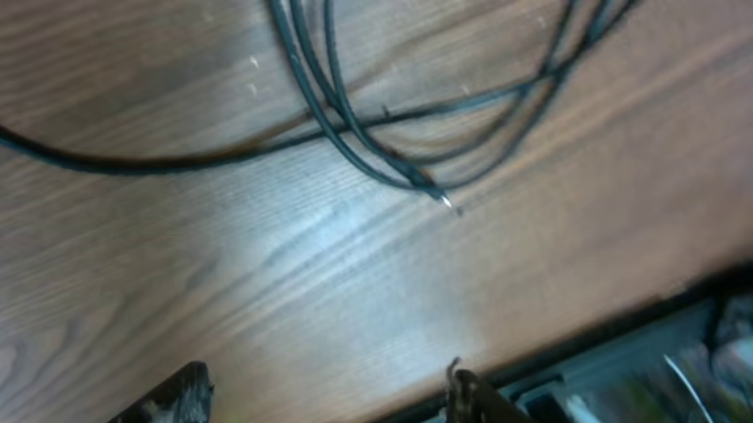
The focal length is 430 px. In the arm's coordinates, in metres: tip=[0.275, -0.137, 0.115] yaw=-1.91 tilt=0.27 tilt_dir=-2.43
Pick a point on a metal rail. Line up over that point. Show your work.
Metal rail: pixel (648, 360)
Going straight down, the gripper lands at: (272, 164)
Error right in the image ≈ 0.304 m
Error up in the image ≈ -0.203 m
Image right, in the arm's axes = (cos(yaw), sin(yaw)) = (cos(-1.91), sin(-1.91)) = (-0.333, -0.943)
Image up, in the arm's axes = (-sin(yaw), cos(yaw)) = (0.943, -0.333)
Move = error right × image right + error up × image up = 0.304 × (-0.333, -0.943) + (-0.203) × (0.943, -0.333) = (-0.293, -0.219) m
New position = tip + move = (0.275, -0.137) + (-0.293, -0.219) = (-0.018, -0.356) m
Length of the move = √((-0.293)² + (-0.219)²) = 0.366 m
Lined up before the move (within 0.02 m)? 0.366 ≥ 0.02, so no
